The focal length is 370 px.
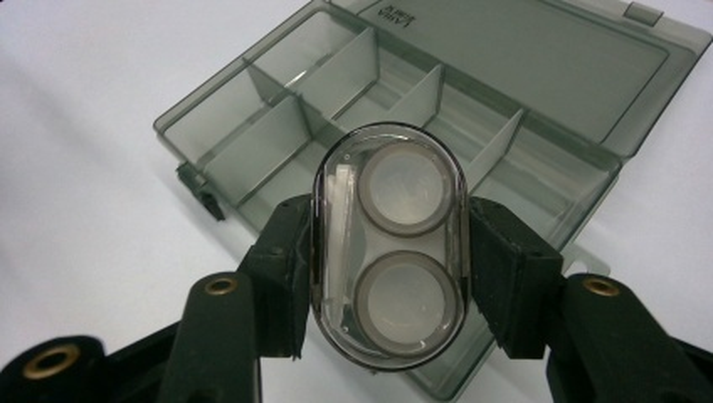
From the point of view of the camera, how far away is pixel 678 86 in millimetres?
212

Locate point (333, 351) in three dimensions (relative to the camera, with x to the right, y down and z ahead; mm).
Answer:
(-10, 72, 173)

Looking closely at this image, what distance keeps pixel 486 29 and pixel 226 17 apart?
0.20 m

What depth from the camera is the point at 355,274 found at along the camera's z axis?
0.08 m

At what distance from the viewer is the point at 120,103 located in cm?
26.3

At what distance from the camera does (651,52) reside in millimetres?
224

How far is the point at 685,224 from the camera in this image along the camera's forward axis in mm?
183

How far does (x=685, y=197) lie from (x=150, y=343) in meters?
0.24

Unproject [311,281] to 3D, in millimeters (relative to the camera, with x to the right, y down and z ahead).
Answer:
(-10, 18, 84)

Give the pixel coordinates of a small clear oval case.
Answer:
[387,245]

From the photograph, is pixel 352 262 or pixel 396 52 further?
pixel 396 52

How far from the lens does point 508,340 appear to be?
0.07 m

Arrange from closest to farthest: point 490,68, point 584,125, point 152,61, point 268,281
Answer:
point 268,281
point 584,125
point 490,68
point 152,61

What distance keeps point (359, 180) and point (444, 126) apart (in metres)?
0.15

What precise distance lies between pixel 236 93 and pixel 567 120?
0.20 meters

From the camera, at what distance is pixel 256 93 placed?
233 millimetres

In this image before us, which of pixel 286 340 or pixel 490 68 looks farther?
pixel 490 68

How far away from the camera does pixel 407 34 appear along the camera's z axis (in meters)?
0.25
